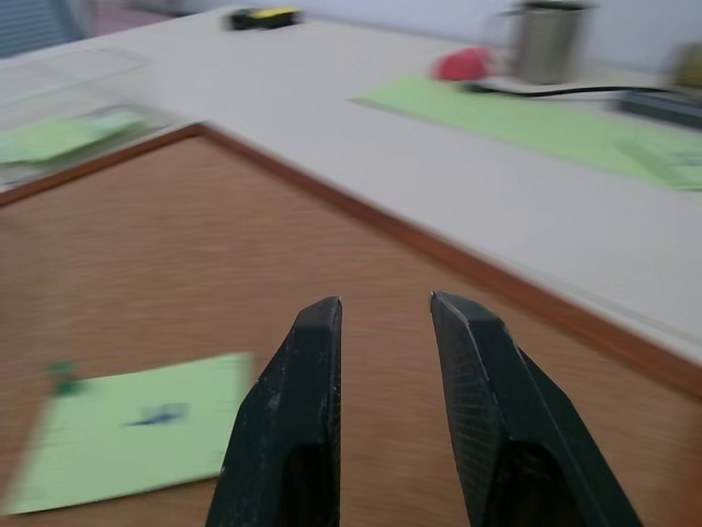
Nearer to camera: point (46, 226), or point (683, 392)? Point (683, 392)
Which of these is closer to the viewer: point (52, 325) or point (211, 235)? Point (52, 325)
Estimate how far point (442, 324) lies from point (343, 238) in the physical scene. Roughly 152 millimetres
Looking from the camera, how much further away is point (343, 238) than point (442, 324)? Roughly 148 millimetres
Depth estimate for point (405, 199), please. Roughly 289 millimetres
